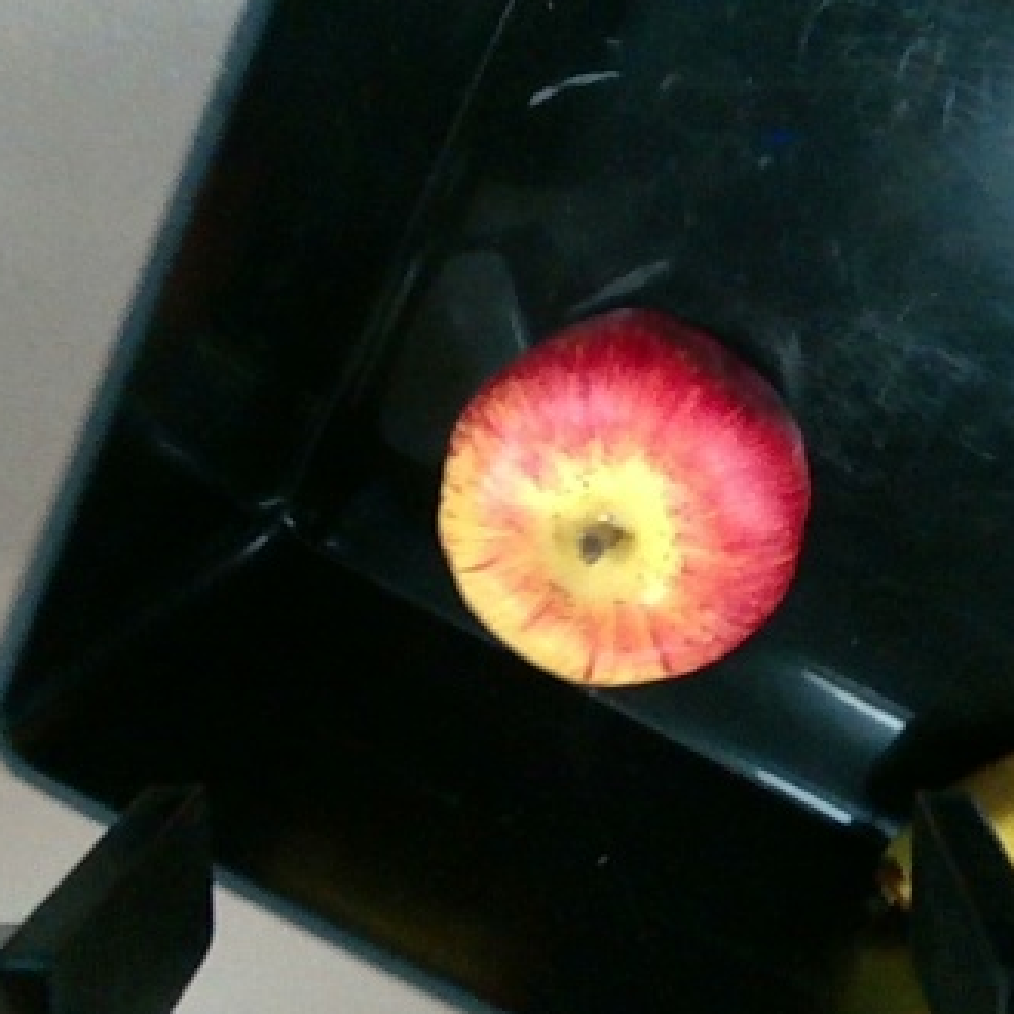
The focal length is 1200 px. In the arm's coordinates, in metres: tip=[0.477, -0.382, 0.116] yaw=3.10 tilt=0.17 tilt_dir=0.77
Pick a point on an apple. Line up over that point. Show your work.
Apple: at (627, 491)
Spot straight below the gripper: (616, 678)
Offset right in the picture: about 0.003 m
Offset up in the picture: about 0.036 m
Picture right, in the arm's axes = (cos(yaw), sin(yaw)) = (cos(3.10), sin(3.10)) = (-0.999, 0.042)
Picture up, in the arm's axes = (-sin(yaw), cos(yaw)) = (-0.042, -0.999)
Move = offset right * picture right + offset up * picture up = 0.003 * (-0.999, 0.042) + 0.036 * (-0.042, -0.999) = (-0.005, -0.036) m
Target = tip + move = (0.477, -0.382) + (-0.005, -0.036) = (0.472, -0.418) m
Length of the move = sqrt((-0.005)^2 + (-0.036)^2) = 0.036 m
Lined up to begin with (within 0.02 m)? 0.036 >= 0.02, so no
